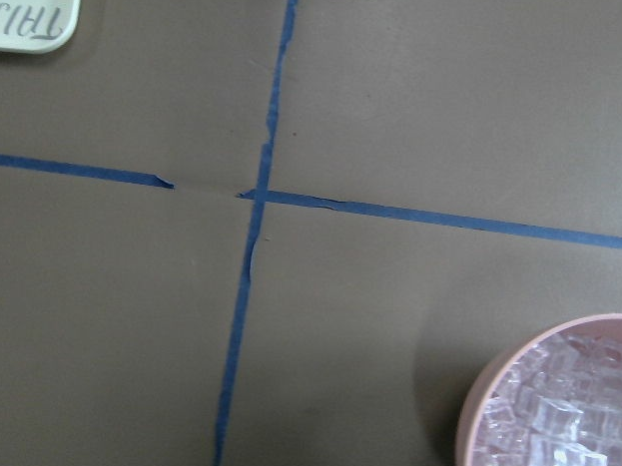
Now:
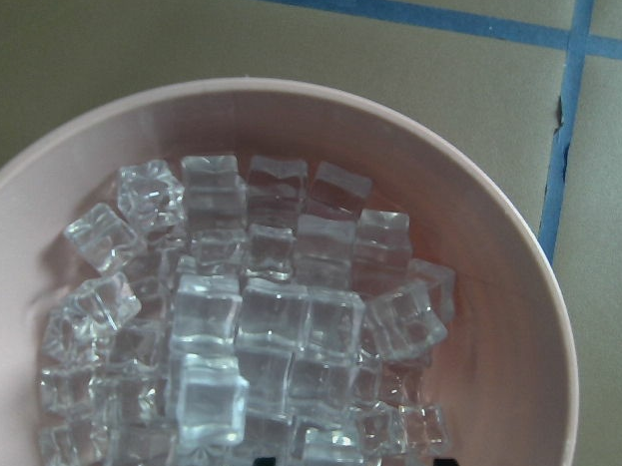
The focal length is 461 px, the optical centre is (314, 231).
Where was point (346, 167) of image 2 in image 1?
[615, 339]
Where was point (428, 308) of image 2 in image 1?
out of view
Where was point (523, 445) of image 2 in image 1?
out of view
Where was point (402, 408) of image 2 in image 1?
out of view
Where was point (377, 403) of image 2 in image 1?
out of view
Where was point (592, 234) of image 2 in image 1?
out of view
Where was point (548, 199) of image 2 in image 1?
out of view
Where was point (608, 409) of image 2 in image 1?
out of view
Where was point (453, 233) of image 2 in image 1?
out of view
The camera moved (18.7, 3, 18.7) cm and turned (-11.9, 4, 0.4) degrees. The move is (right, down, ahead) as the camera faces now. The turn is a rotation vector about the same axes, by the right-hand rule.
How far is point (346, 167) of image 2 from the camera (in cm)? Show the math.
Match in image 1: (615, 339)
Lens distortion: small
With the camera's turn undone = (615, 339) rotated by (11.9, -4, -0.4) degrees = (565, 237)
Parallax in x = 565 − 346 = 219 px
Pixels from centre = 565 − 314 = 251 px
Depth = (focal length × move right − pixels from centre × move ahead) / parallax = (461 × 18.7 − 251 × 18.7) / 219 = (8620.7 − 4693.7) / 219 = 3927 / 219 = 17.9 cm
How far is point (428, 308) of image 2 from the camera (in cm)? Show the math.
Match in image 1: out of view, so can't triangulate
Estimated depth ≈ 18.3 cm
